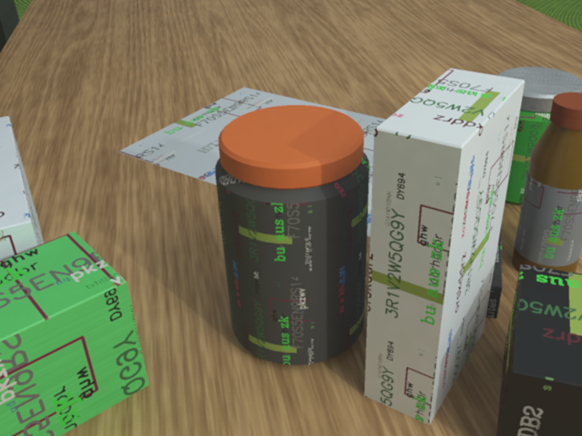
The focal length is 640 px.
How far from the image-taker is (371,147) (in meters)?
0.65

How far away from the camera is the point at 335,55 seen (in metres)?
0.89

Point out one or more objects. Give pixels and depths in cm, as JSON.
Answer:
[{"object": "bottle", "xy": [560, 185], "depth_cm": 41.4}, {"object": "box", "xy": [435, 234], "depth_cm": 29.0}, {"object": "jar", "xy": [294, 231], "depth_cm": 33.5}]

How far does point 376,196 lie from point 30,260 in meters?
0.20

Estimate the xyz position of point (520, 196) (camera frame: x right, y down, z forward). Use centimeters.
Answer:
(18.9, -1.8, 53.1)

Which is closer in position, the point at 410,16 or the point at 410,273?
the point at 410,273

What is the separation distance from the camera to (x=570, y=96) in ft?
1.35

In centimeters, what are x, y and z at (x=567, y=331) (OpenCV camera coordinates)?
(13.6, 5.6, 31.8)

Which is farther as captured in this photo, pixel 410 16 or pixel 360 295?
pixel 410 16

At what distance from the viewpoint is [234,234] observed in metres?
0.35

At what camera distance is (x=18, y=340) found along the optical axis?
0.31 meters

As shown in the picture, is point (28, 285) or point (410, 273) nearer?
point (410, 273)

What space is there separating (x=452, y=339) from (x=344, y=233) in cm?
8.1

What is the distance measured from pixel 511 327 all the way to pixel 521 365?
2.68 inches

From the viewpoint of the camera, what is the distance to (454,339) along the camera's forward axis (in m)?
0.35

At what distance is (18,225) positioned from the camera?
36.6 cm

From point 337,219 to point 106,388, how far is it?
16.3cm

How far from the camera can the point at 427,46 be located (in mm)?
909
